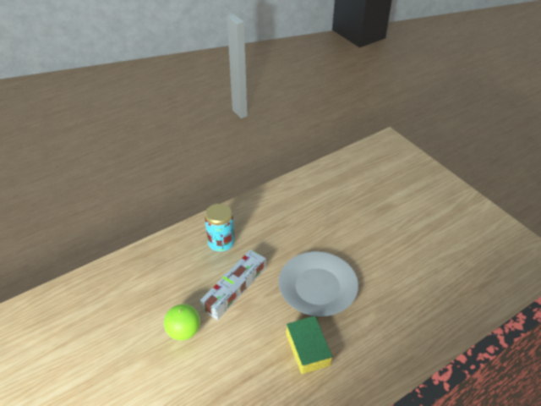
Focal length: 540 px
Prompt: Camera-to-point at (224,192) range?
A: 3.74 m B: 5.57 m C: 2.51 m D: 1.69 m
Response: C

Prompt: What's the range from the camera to the box located at (233,284)?
A: 2.76 m B: 1.17 m C: 4.24 m D: 1.80 m
Response: B

Prompt: how much farther is the point at (208,163) compared to the plate located at (318,283)
A: 0.47 m B: 1.44 m C: 0.82 m D: 2.53 m
Response: B

Prompt: From where this photo was taken, how far away is the sponge located at (308,344)?
A: 0.52 m B: 1.07 m C: 2.20 m
Response: B

Prompt: camera to the jar located at (220,227) distance pls
A: 0.72 m B: 2.08 m C: 3.55 m D: 1.22 m
Response: D

Prompt: What distance is there between the point at (225,244) and the box located at (233,284)?
A: 0.57 m B: 0.27 m C: 1.22 m D: 0.13 m
Response: D

Prompt: Between the point at (225,244) and the point at (438,389), what's closest to the camera?
A: the point at (225,244) B: the point at (438,389)
Response: B

Prompt: What depth would a depth sensor at the camera report for the point at (225,278)?
A: 2.58 m B: 1.18 m
Response: B

